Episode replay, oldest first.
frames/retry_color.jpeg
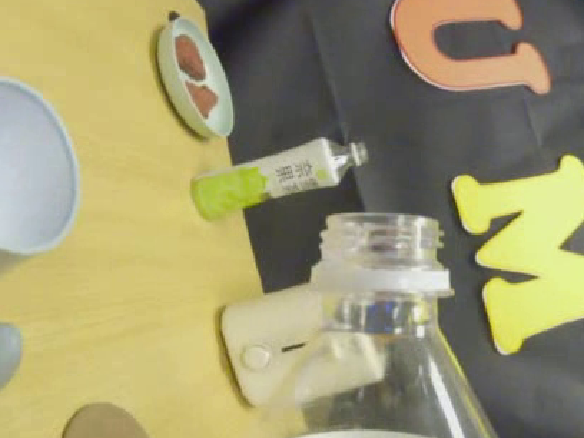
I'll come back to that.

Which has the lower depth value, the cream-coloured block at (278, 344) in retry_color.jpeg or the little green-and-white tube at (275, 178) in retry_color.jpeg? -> The cream-coloured block.
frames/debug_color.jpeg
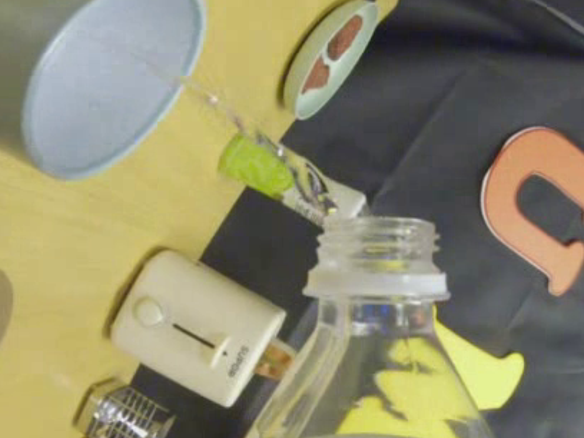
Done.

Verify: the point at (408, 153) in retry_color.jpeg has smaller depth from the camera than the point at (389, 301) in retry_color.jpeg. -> Nope.
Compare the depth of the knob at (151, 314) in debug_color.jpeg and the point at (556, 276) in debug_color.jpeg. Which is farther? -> The point at (556, 276) in debug_color.jpeg.
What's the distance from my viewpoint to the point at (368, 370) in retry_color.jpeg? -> 3.7in.
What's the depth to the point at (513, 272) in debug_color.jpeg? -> 29.8in.
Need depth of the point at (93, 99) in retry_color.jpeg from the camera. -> 16.6in.
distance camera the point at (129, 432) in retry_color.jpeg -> 11.5in.
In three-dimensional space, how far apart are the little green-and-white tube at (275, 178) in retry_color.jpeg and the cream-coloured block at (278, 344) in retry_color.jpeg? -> 8.4in.
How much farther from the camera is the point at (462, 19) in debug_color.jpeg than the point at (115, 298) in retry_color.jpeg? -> 16.6in.
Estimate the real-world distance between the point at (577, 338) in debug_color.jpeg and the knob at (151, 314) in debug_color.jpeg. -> 30.4in.
